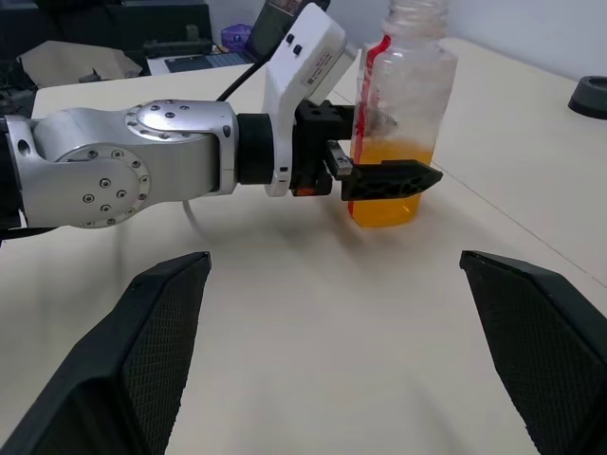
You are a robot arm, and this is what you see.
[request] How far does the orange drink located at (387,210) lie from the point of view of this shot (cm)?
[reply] 29.9 cm
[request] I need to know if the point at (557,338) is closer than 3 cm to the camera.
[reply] no
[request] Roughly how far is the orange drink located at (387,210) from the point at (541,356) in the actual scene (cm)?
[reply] 23.3 cm
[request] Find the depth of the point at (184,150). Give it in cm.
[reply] 22.2 cm
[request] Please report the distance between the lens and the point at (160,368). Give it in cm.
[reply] 6.9 cm
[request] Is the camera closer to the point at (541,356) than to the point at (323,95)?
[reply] yes
